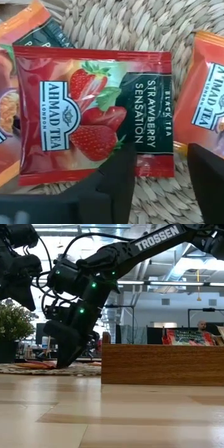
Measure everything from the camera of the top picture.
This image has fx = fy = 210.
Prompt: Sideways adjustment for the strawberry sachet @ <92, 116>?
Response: 3.4 centimetres left.

